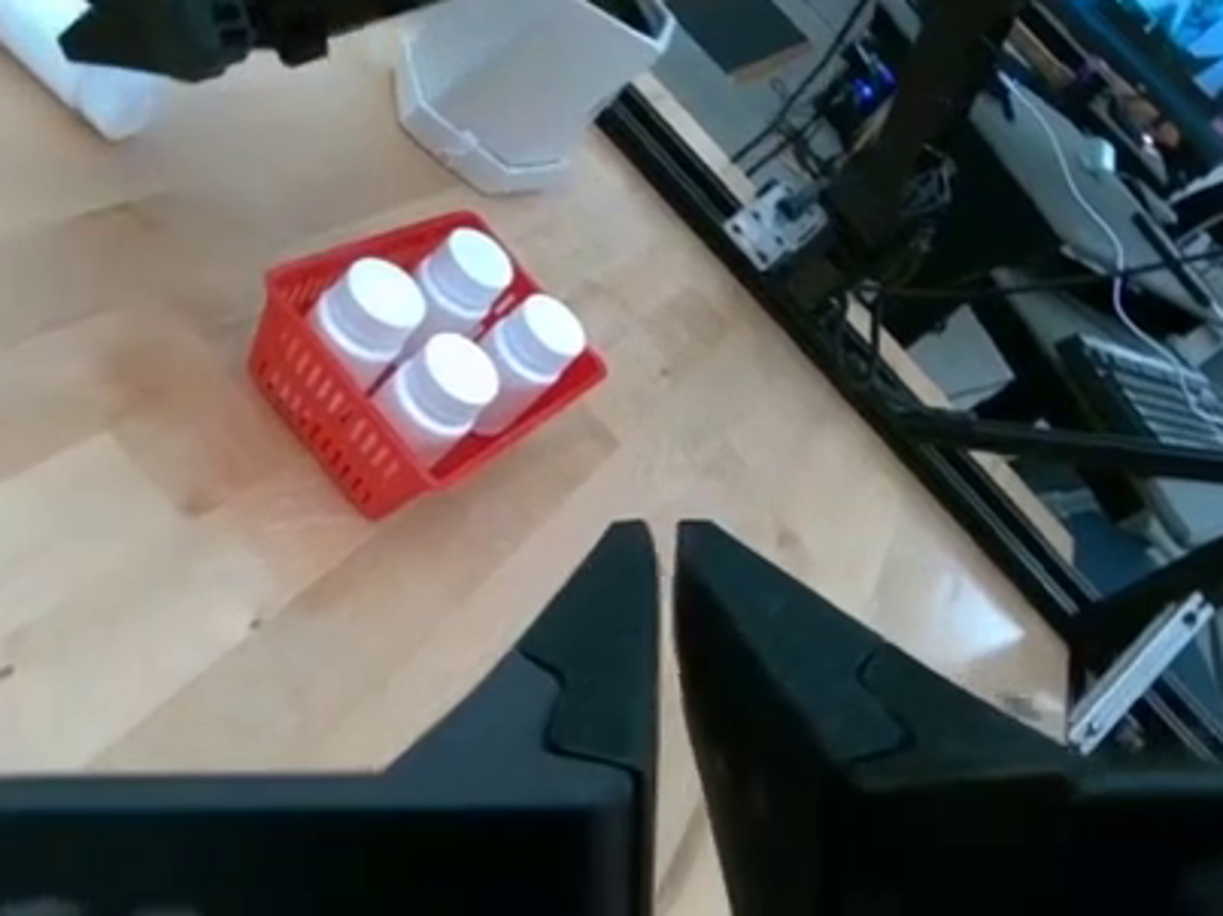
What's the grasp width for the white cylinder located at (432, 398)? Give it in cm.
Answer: 4.6 cm
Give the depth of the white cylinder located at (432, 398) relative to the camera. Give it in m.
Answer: 0.397 m
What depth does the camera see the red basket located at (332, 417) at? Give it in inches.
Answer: 15.9 in
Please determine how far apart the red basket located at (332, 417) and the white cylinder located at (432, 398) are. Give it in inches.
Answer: 1.7 in
